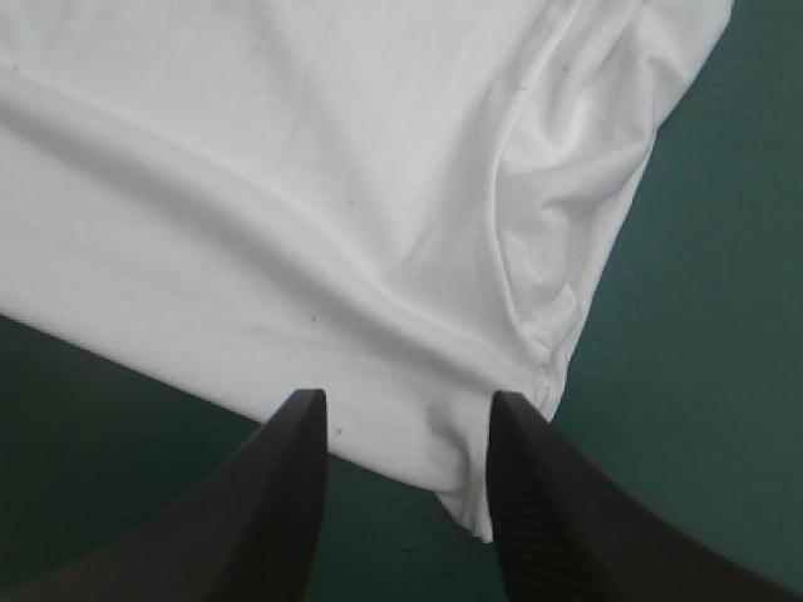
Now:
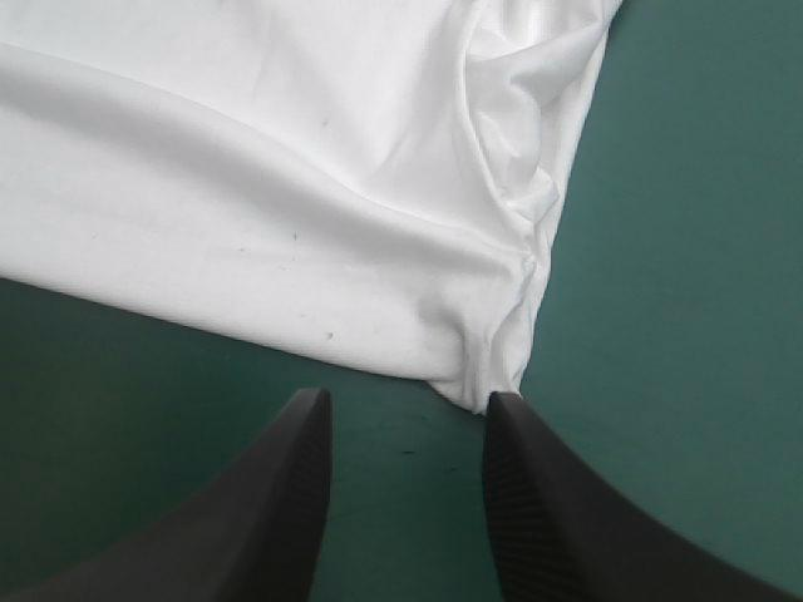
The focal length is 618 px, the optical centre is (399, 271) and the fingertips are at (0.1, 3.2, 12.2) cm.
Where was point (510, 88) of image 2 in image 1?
[540, 212]
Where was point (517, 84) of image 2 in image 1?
[549, 208]
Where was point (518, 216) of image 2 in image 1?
[536, 343]
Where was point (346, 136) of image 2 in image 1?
[371, 220]
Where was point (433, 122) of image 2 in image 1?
[459, 228]
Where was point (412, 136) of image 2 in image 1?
[437, 235]
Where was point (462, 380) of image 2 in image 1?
[463, 497]
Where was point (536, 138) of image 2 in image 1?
[563, 263]
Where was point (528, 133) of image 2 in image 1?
[555, 259]
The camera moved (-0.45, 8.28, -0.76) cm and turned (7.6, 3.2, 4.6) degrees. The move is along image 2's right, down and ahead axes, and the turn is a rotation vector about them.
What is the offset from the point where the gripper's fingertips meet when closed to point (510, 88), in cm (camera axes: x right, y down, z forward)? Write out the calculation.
Match in image 1: (540, 212)
Lens distortion: small
With the camera's turn undone = (540, 212) rotated by (-7.6, -3.2, -4.6) degrees = (502, 285)
Shift in y = 285 - 88 = 197 px
Pixels from centre = 285 - 271 = 14 px
Depth = (focal length * move down - pixels from centre * move ahead) / shift = (618 * 8.28 - 14 * (-0.76)) / 197 = (5117.04 - (-10.64)) / 197 = 5127.68 / 197 = 26.0 cm
Right of the camera = (x - centre x) * depth / focal length = (510 - 399) * 26.0 / 618 = 4.7 cm
Down from the camera = (y - centre y) * depth / focal length = (88 - 271) * 26.0 / 618 = -7.7 cm
Offset = (right, down, depth) - fingertips = (4.7, -7.7, 26.0) - (0.1, 3.2, 12.2) = (4.6, -10.9, 13.8) cm
If I closed now, would that point be between the fingertips? no
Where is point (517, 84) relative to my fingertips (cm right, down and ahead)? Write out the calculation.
Match in image 1: (549, 208)
Lens distortion: small
With the camera's turn undone = (549, 208) rotated by (-7.6, -3.2, -4.6) degrees = (510, 280)
Shift in y = 280 - 84 = 196 px
Pixels from centre = 280 - 271 = 9 px
Depth = (focal length * move down - pixels from centre * move ahead) / shift = (618 * 8.28 - 9 * (-0.76)) / 196 = (5117.04 - (-6.84)) / 196 = 5123.88 / 196 = 26.1 cm
Right of the camera = (x - centre x) * depth / focal length = (517 - 399) * 26.1 / 618 = 5.0 cm
Down from the camera = (y - centre y) * depth / focal length = (84 - 271) * 26.1 / 618 = -7.9 cm
Offset = (right, down, depth) - fingertips = (5.0, -7.9, 26.1) - (0.1, 3.2, 12.2) = (4.9, -11.1, 13.9) cm
If I closed now, would that point be between the fingertips? no
